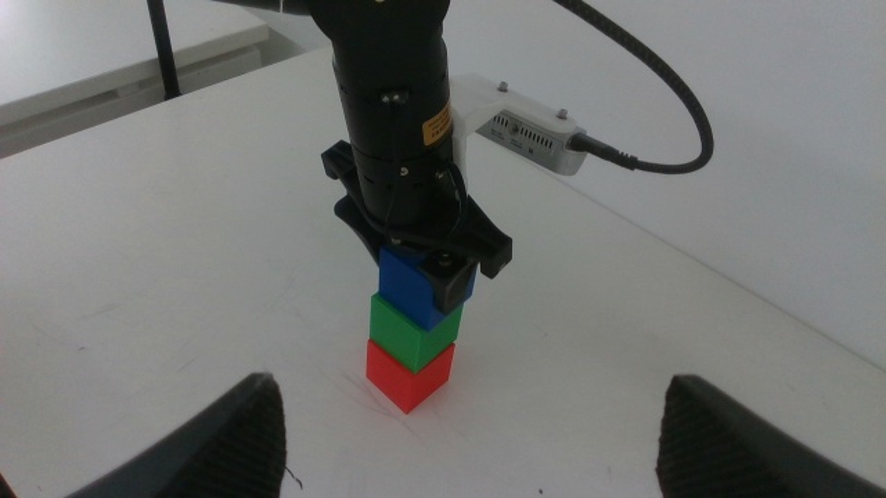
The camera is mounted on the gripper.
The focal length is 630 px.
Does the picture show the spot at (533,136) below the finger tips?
No.

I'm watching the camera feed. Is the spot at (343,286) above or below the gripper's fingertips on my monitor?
The spot at (343,286) appears above the gripper's fingertips in the camera image.

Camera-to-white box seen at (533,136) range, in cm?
From the look of it, the white box seen at (533,136) is 37 centimeters from the camera.

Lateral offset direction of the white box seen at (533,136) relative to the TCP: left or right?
Measured against the claw, the white box seen at (533,136) lies right.

